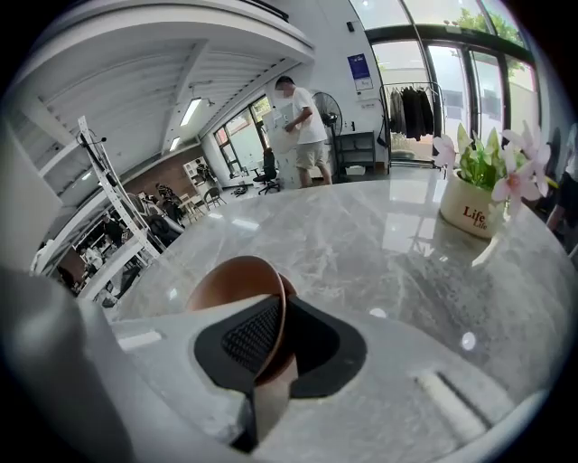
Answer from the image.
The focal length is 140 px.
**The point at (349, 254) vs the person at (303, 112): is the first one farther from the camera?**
no

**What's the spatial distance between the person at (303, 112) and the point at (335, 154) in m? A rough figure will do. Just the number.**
1.0

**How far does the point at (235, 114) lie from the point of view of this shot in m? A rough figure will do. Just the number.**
3.7

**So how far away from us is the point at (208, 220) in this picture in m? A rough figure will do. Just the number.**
0.5

